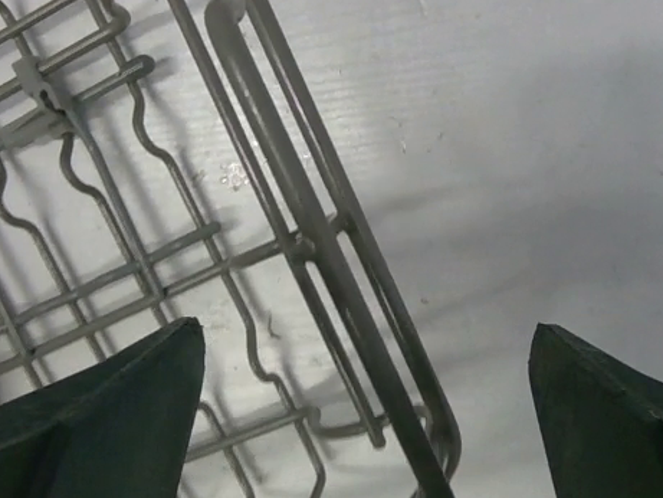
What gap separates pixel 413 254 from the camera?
209mm

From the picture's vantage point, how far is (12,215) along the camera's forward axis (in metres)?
0.234

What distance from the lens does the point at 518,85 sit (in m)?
0.192

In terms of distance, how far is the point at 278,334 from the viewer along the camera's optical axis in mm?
224

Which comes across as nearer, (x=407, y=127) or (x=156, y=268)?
(x=407, y=127)

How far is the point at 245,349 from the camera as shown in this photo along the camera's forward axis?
0.227m

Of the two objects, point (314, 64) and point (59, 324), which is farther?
point (59, 324)

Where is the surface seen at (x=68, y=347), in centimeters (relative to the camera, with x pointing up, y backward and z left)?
(-3.7, -24.1, 9.8)

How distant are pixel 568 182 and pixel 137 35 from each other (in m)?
0.150

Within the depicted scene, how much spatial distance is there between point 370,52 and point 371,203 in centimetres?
4.8

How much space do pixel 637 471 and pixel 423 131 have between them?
5.30 inches

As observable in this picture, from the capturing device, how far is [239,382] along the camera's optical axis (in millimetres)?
230

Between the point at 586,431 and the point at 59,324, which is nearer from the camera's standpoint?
the point at 586,431

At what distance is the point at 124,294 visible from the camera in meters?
0.232

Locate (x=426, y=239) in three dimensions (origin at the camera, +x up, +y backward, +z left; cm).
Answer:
(0.3, -20.7, -3.2)

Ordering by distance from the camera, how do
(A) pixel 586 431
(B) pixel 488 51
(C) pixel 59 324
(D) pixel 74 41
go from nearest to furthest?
1. (A) pixel 586 431
2. (B) pixel 488 51
3. (D) pixel 74 41
4. (C) pixel 59 324

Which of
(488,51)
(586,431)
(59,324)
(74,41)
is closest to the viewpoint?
(586,431)

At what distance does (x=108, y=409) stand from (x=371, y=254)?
123mm

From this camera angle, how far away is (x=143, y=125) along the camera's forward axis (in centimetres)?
21.8

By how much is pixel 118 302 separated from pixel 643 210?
0.604 feet

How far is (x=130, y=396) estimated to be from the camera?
0.106 meters

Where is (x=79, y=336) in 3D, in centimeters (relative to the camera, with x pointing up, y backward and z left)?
(-3.2, -23.7, 9.2)
